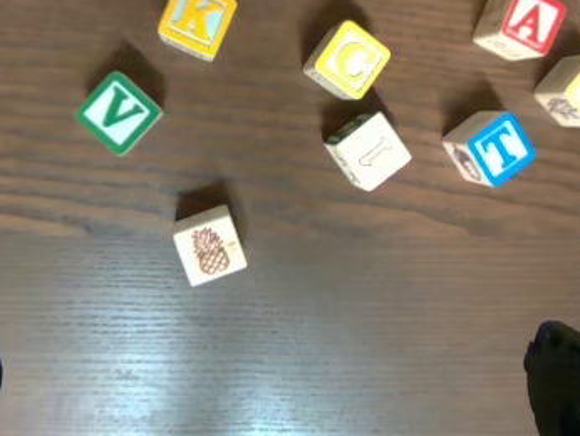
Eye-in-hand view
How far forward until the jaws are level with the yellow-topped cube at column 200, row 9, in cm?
19.7 centimetres.
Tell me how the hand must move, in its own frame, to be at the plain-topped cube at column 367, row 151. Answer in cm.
5.6 centimetres to the right; 4.6 centimetres down; 18.2 centimetres forward.
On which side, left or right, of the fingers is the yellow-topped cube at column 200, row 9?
Left.
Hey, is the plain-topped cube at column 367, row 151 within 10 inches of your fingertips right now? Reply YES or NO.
YES.
